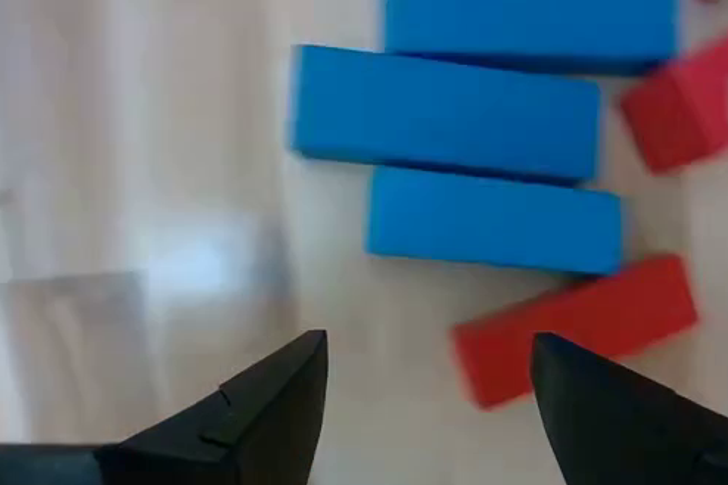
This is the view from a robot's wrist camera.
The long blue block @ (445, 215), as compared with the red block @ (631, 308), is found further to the left in the image.
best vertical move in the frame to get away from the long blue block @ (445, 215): down
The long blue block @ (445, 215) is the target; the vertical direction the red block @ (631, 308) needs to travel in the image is up.
